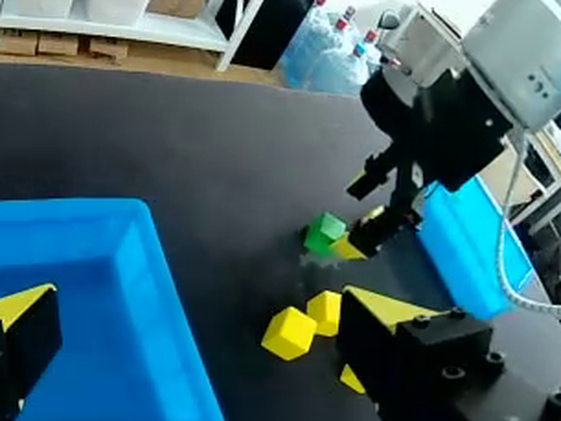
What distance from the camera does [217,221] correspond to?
14.15 inches

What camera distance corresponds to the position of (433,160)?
28.7 cm

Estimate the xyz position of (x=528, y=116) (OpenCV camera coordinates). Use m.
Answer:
(0.171, -0.053, 0.217)

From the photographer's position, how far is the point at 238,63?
1.896m

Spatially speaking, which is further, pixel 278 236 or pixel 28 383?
pixel 278 236

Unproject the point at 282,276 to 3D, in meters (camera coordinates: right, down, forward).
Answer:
(0.003, 0.063, 0.365)

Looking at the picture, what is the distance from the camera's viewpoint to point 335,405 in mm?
318

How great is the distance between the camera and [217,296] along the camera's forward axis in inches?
12.46

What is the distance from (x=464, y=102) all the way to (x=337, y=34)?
1.767 metres

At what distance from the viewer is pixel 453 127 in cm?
26.7

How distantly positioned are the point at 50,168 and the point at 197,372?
0.213m

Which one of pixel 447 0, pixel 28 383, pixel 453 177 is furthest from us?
pixel 447 0

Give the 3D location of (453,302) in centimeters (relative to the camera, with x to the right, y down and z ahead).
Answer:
(24.6, 13.3, 49.7)

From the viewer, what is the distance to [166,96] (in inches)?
16.21

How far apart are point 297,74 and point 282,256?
1.728m

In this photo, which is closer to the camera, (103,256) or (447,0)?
(103,256)

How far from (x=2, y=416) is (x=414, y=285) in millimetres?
472

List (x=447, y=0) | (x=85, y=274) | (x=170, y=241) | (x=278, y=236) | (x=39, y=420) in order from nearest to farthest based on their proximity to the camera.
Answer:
(x=39, y=420), (x=85, y=274), (x=170, y=241), (x=278, y=236), (x=447, y=0)

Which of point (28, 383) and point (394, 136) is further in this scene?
point (394, 136)

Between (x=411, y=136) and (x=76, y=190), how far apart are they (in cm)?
27.5

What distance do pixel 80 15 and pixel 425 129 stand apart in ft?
4.938

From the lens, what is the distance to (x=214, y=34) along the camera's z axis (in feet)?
5.506

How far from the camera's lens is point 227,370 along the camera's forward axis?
28.4 centimetres
